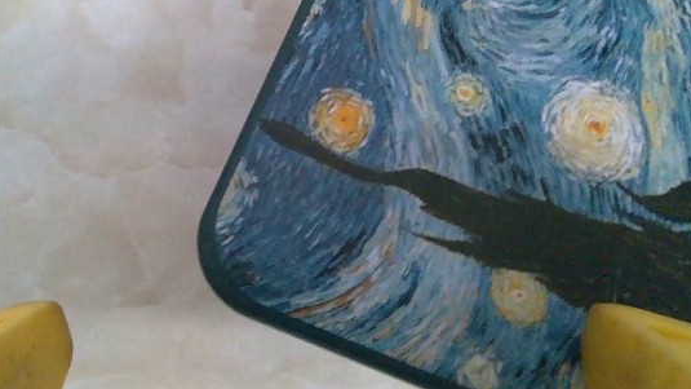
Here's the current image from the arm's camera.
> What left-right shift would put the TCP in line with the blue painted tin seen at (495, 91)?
right: 36 millimeters
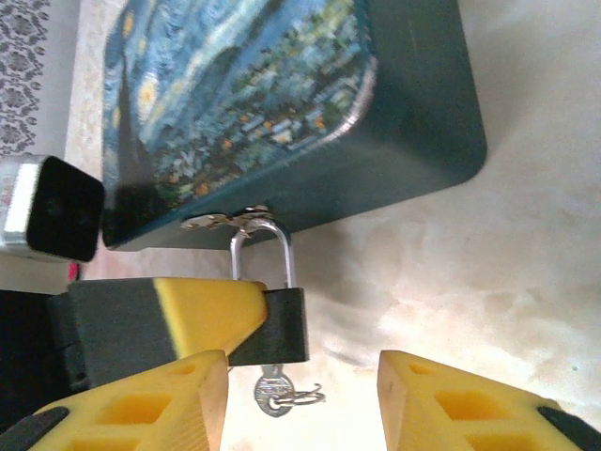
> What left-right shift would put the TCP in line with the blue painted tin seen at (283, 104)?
left: 5 millimeters
